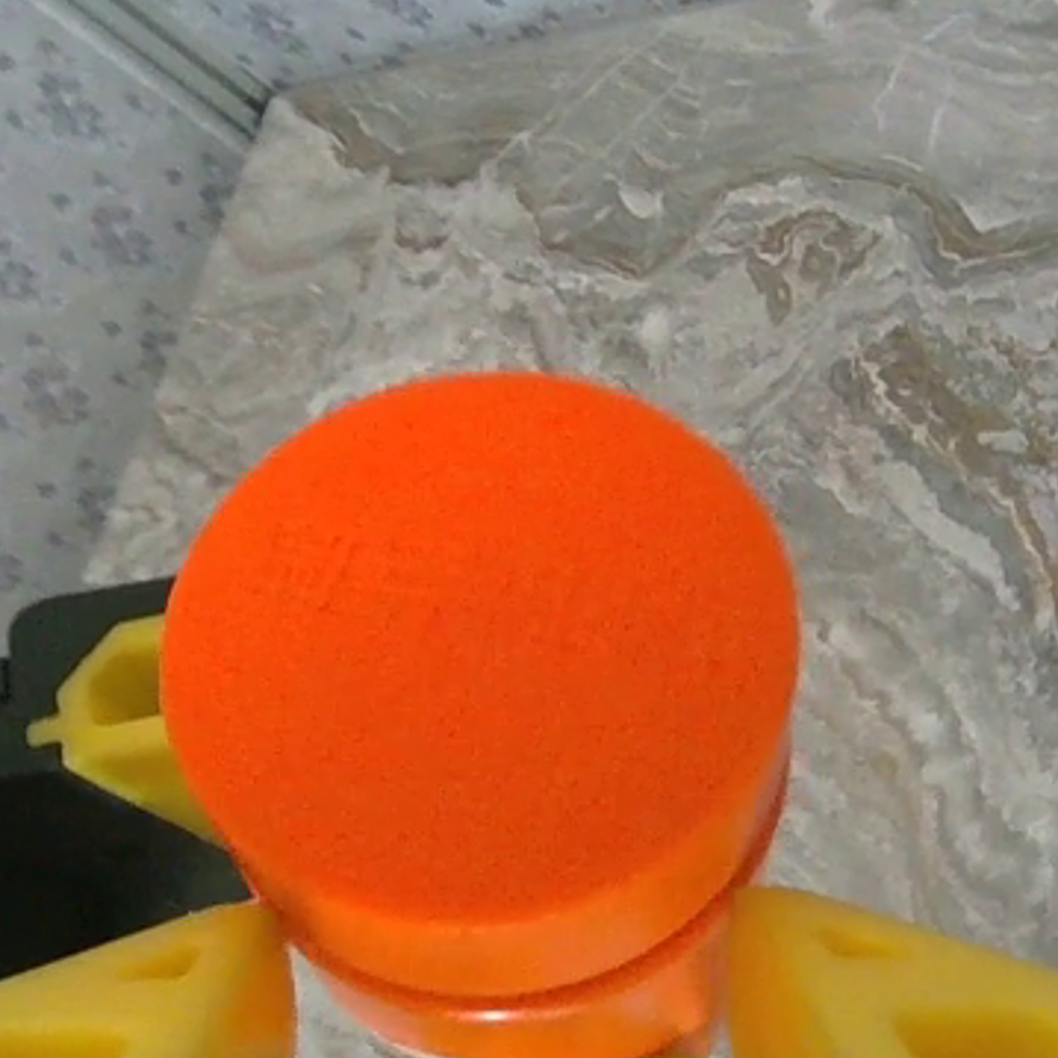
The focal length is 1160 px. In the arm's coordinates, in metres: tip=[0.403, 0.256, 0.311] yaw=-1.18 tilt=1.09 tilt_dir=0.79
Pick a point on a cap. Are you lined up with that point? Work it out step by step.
Cap: pixel (481, 661)
Going straight down, the gripper lands at: (512, 949)
Gap right in the picture ≈ 0.009 m (measured parallel to the ground, though from here the point appears left of the landing spot)
Gap up in the picture ≈ 0.018 m
Picture right, in the arm's axes = (cos(yaw), sin(yaw)) = (cos(-1.18), sin(-1.18)) = (0.381, -0.925)
Picture up, in the arm's axes = (-sin(yaw), cos(yaw)) = (0.925, 0.381)
Move = gap right · picture right + gap up · picture up = 0.009 · (0.381, -0.925) + 0.018 · (0.925, 0.381) = (0.020, -0.001) m
Target = tip + move = (0.403, 0.256) + (0.020, -0.001) = (0.423, 0.255) m
Distance to move = √(0.020² + (-0.001)²) = 0.02002 m
Lined up (within 0.02 m)? 0.02002 ≥ 0.02, so no
